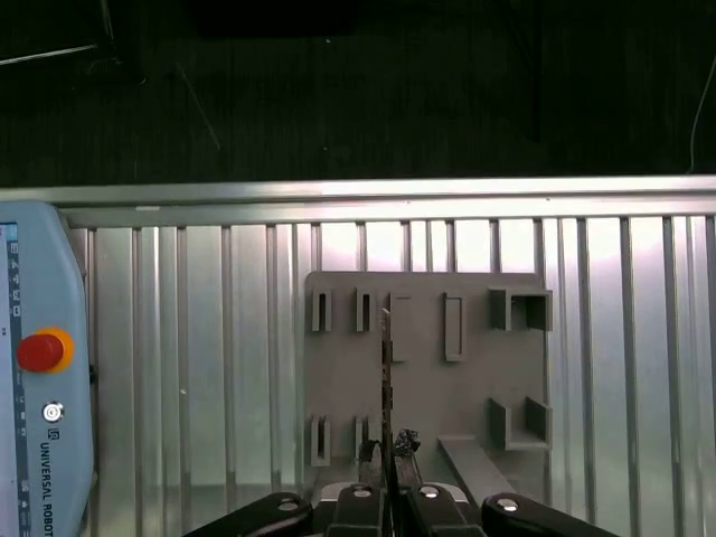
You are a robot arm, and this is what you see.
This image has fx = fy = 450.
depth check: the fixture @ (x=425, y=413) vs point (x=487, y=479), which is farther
I think the fixture @ (x=425, y=413).
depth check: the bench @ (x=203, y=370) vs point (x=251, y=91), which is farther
I think point (x=251, y=91).
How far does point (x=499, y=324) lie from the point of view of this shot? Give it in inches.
Roughly 14.3 in.
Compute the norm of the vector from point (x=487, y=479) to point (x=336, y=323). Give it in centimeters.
Around 16.7 cm.
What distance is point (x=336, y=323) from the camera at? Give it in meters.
It's about 0.384 m away.
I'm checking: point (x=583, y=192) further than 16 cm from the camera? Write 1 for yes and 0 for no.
1
